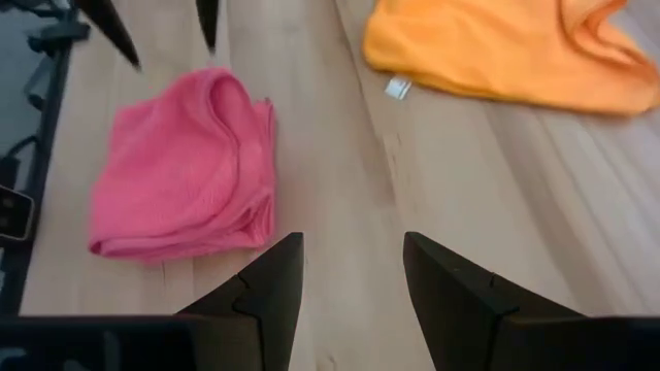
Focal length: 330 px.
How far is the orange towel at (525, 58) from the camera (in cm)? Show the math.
True span ≈ 28.5 cm
Opposite edges: (365, 58), (647, 58)
Span in pixels = 647 − 365 = 282 px
Depth = focal length × true span ÷ span in pixels = 330 × 28.5 ÷ 282 = 33.4 cm
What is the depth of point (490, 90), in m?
0.339
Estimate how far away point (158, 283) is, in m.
0.285
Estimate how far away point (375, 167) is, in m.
0.320
